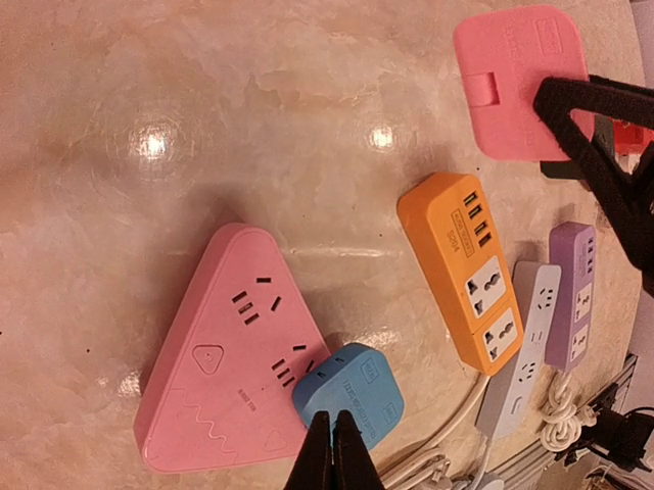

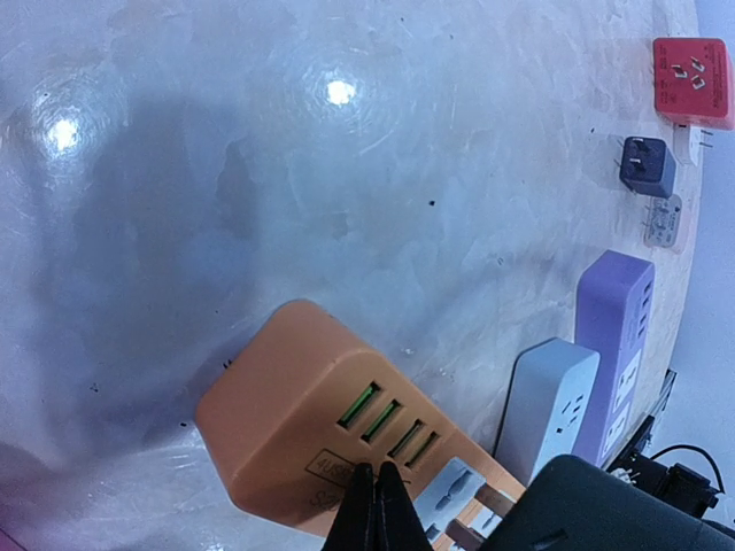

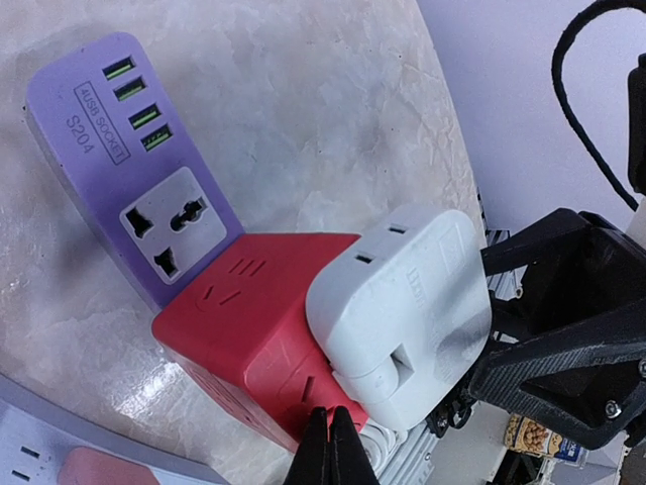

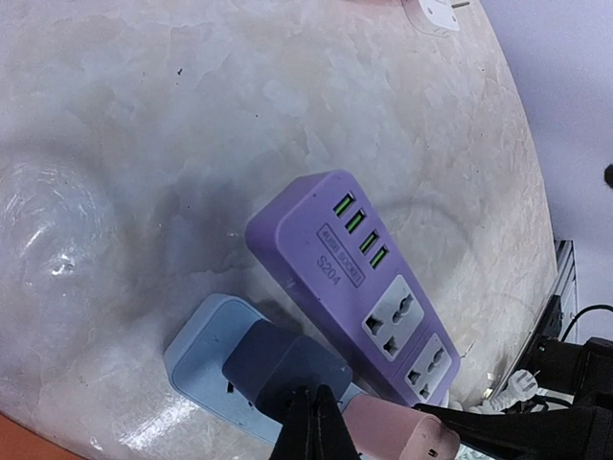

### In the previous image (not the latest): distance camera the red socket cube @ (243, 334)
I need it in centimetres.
About 8.9 cm from the camera.

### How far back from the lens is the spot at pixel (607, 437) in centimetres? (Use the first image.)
Roughly 38.2 cm.

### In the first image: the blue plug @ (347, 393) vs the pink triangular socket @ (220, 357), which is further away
It would be the blue plug.

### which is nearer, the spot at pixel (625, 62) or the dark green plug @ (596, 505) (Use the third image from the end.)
The dark green plug @ (596, 505), I think.

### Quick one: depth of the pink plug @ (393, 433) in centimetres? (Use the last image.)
Somewhere near 11.5 cm.

